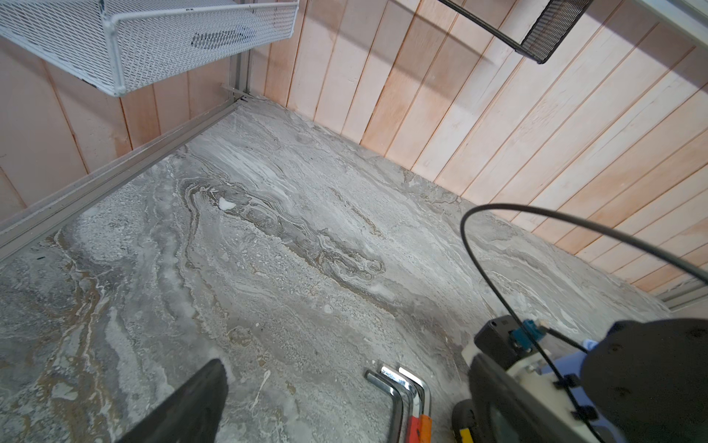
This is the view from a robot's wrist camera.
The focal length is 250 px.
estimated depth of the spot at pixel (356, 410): 23.2 centimetres.
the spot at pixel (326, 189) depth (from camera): 41.8 centimetres.
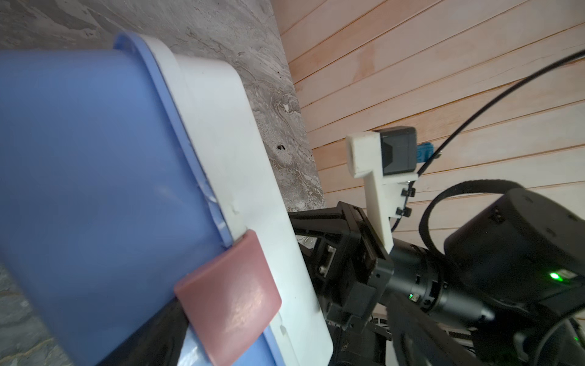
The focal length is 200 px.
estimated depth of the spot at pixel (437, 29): 43.1 centimetres.
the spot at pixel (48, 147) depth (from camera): 7.7 centimetres.
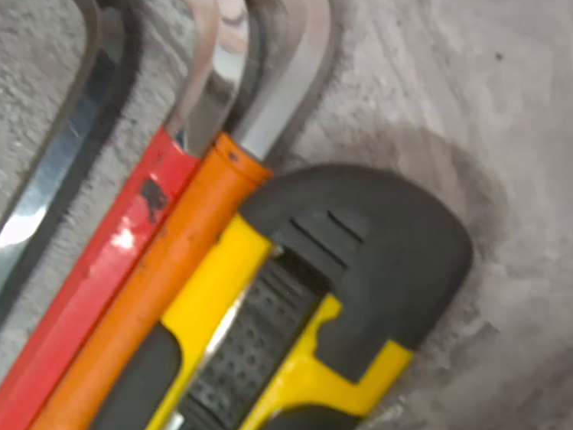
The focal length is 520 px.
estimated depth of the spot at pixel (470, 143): 9.1 centimetres.
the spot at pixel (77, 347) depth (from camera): 11.1 centimetres.
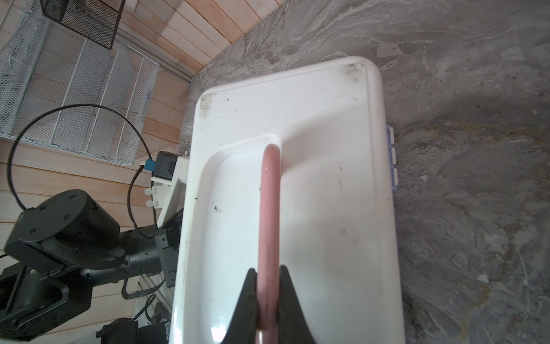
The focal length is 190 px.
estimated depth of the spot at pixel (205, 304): 12.7 centimetres.
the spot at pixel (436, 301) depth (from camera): 17.1 centimetres.
